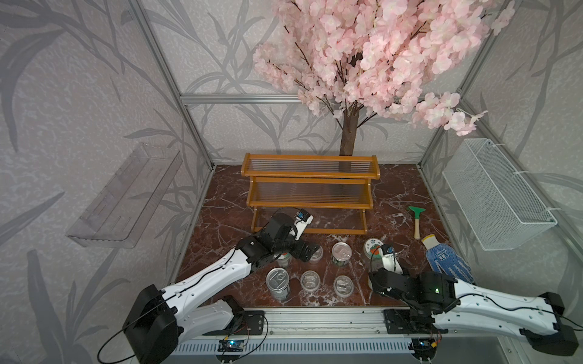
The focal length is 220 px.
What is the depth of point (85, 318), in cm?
57.8
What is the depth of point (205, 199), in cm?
109.3
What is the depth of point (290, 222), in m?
0.623
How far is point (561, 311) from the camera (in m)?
0.471
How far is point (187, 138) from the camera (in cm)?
106.6
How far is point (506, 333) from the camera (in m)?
0.525
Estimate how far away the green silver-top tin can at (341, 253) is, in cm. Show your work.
Physical span ≈ 8.7 cm
Opposite edges: (341, 241), (341, 265)
Apparent span = 265 - 241 = 24 px
Distance from the camera = focal length · physical span / apparent span = 220 · 8.7 / 24 = 79.7 cm
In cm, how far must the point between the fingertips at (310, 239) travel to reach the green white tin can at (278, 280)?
16.8
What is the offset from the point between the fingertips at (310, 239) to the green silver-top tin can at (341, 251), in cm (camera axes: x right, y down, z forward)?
12.2, 6.3, 6.4
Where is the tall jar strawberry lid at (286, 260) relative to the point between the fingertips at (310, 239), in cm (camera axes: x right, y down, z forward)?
-8.7, 8.5, 3.4
